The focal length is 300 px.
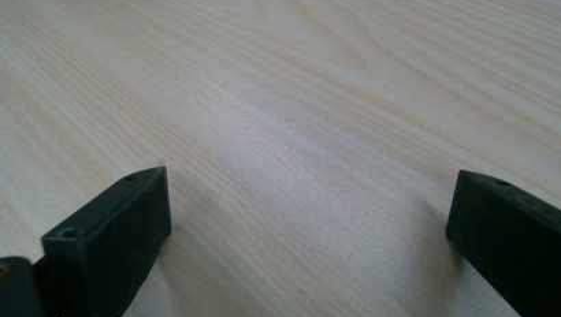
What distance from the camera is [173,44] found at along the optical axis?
0.139 meters

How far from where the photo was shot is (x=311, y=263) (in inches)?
3.72

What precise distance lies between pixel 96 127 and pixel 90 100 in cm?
1.5

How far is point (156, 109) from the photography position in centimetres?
12.2

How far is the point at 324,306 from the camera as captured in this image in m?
0.089

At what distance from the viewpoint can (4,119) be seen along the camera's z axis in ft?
0.393

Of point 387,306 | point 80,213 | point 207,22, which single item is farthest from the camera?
point 207,22

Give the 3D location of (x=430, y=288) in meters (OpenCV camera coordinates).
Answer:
(0.046, 0.040, 0.091)

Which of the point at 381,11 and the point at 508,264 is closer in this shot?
the point at 508,264

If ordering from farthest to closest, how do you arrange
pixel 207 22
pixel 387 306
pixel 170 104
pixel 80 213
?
pixel 207 22 → pixel 170 104 → pixel 387 306 → pixel 80 213

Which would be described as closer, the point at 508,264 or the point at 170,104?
the point at 508,264

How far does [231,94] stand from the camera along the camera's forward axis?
12.5 centimetres

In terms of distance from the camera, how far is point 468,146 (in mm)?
114

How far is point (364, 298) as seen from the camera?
3.54 inches

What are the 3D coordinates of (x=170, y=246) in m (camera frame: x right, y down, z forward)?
(-0.036, 0.029, 0.097)

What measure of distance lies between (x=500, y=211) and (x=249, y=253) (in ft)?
0.226

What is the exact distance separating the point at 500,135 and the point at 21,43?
21.6 cm

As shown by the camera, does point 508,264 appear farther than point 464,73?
No

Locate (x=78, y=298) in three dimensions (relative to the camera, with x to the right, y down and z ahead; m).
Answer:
(-0.035, 0.024, 0.051)

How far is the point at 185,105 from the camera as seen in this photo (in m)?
0.123

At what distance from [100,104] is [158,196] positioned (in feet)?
0.241

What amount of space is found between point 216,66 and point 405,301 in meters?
0.116

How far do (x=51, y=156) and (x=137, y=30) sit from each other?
0.071 m
